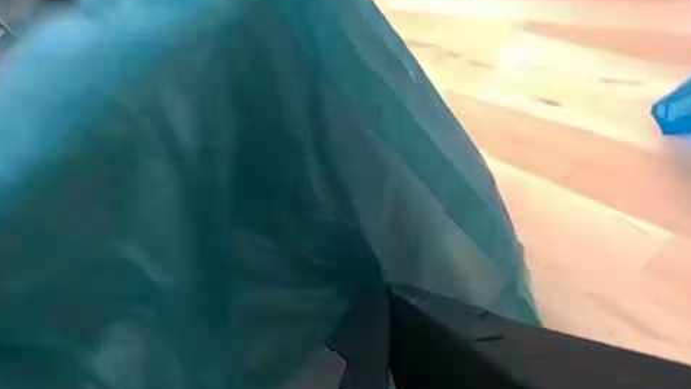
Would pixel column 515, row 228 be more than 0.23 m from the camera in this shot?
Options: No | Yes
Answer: Yes
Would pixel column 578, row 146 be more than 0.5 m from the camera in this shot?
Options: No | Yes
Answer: No
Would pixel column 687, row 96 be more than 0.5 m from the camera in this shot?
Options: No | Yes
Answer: No
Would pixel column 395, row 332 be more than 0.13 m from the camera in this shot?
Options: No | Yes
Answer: No
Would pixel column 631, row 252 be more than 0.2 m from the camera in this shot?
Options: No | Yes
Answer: Yes
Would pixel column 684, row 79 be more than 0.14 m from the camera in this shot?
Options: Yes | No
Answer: Yes
